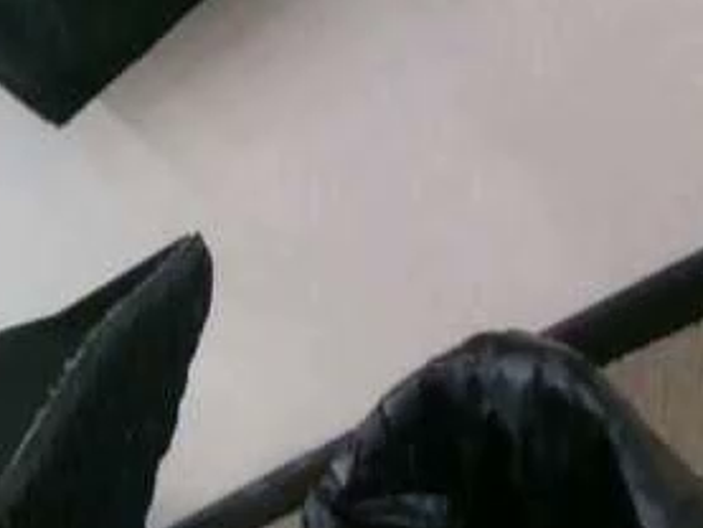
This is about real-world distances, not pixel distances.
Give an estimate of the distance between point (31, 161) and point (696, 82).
~48.1 cm.
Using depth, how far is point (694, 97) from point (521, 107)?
~11.4 cm.
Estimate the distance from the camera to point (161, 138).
~61.8 cm.
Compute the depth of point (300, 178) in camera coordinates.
~62.0 cm.
